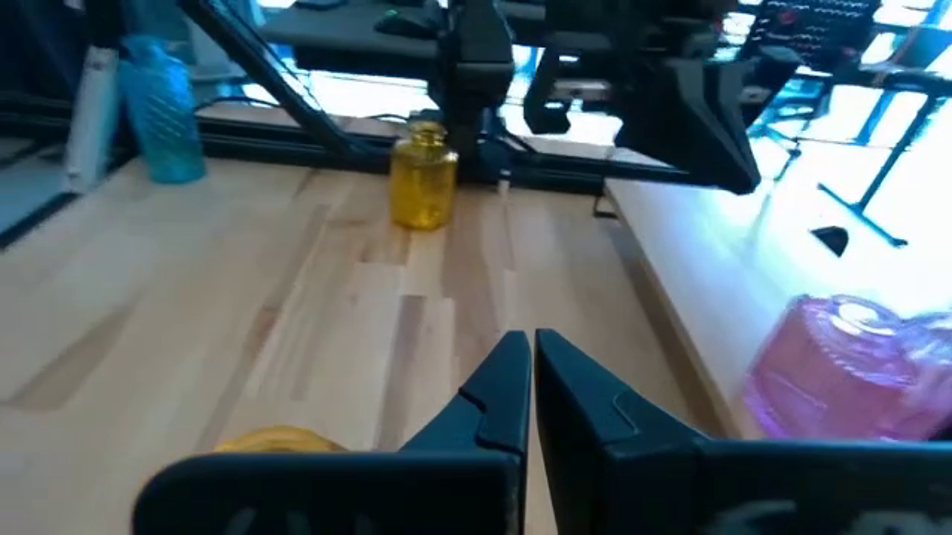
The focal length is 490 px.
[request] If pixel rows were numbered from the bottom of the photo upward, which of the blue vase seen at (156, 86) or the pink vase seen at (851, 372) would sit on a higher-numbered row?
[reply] the blue vase
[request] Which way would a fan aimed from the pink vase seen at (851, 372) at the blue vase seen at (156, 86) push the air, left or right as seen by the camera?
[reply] left
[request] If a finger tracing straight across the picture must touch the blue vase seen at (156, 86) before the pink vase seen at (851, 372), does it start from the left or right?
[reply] left
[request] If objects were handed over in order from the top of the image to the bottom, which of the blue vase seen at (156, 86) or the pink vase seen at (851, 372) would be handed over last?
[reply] the pink vase
